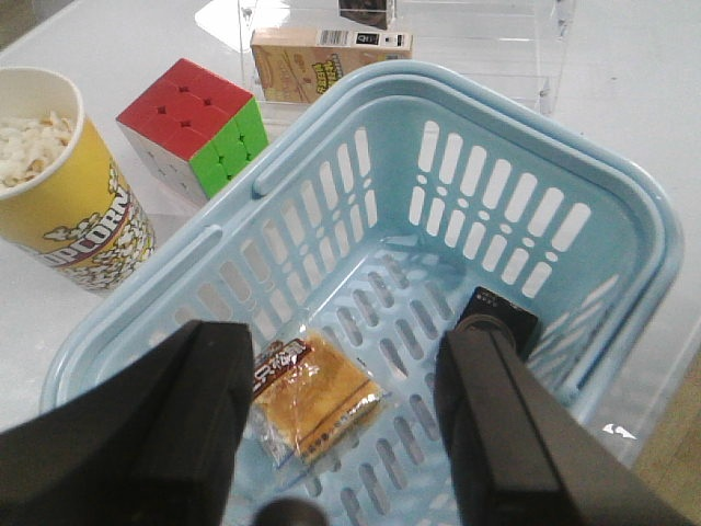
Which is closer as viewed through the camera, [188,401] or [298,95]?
[188,401]

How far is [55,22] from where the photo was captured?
0.685 metres

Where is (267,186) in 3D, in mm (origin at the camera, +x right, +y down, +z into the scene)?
(-52, -32, 332)

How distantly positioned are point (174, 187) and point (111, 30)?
27.7cm

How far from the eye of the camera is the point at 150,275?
31.0 cm

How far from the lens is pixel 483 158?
364 millimetres

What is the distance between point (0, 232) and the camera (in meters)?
0.387

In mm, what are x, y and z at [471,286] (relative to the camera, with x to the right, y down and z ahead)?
(105, 42, 470)

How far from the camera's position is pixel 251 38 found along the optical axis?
1.723 ft

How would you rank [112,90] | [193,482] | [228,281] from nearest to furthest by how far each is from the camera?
1. [193,482]
2. [228,281]
3. [112,90]

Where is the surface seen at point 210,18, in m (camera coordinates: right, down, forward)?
(-0.175, -0.274, 0.671)

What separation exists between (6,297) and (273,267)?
29.7cm

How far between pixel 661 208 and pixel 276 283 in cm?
25.4

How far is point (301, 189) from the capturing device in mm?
359

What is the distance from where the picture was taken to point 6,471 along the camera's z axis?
6.4 cm

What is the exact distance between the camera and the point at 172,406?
0.087 metres

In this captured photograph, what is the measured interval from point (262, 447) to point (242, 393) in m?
0.313

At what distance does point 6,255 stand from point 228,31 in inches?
13.87

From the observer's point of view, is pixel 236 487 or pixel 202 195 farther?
pixel 202 195

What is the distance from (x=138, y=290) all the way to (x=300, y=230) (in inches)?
4.87

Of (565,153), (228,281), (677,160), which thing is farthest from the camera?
(677,160)

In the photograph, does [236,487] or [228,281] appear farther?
[236,487]

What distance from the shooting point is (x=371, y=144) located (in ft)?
1.290
